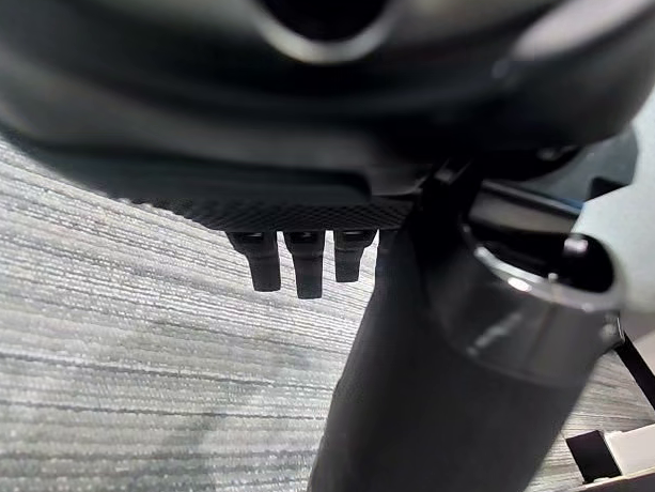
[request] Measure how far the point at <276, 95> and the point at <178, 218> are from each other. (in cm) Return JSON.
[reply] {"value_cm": 23.7}
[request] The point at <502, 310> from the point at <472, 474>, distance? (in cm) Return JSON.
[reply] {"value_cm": 3.3}
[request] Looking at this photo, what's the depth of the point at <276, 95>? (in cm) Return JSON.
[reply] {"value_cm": 4.8}
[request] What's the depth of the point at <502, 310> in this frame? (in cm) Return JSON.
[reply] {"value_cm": 5.0}
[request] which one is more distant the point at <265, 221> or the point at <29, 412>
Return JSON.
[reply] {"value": "point at <29, 412>"}
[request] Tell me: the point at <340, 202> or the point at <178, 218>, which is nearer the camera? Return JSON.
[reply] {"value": "point at <340, 202>"}
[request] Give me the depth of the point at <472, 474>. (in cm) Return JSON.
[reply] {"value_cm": 5.7}
